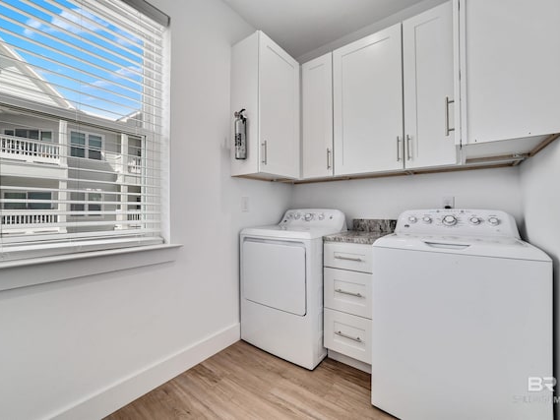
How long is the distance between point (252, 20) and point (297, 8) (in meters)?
0.41

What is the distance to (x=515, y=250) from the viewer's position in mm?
1067

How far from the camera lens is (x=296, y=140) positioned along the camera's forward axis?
2200 millimetres

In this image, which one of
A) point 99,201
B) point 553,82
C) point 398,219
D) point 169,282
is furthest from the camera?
point 398,219

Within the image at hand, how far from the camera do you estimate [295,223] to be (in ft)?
7.81

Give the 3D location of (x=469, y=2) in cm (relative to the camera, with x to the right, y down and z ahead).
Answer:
(91, -99, 120)

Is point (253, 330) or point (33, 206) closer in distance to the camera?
point (33, 206)

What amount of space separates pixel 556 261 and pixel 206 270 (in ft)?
6.14

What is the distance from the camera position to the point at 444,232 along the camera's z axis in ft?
5.47

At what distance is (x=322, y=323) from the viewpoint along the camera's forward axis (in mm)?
1797

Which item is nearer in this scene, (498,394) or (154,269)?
(498,394)

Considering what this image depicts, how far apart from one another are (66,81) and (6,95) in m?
0.25

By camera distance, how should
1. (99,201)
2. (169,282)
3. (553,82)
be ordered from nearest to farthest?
(553,82) < (99,201) < (169,282)

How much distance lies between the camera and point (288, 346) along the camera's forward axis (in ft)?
5.87

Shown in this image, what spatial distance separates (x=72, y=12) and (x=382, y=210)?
7.64ft

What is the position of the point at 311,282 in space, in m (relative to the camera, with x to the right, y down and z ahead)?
(0.21, 0.49, 1.71)

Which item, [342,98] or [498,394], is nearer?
[498,394]

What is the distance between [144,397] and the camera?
1430mm

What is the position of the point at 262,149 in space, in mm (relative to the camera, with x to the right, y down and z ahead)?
(-130, -452, 1853)

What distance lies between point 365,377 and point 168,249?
1.51 meters

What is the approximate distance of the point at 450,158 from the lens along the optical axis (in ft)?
5.18

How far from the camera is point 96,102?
1.34m

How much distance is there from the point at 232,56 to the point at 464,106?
1.66m
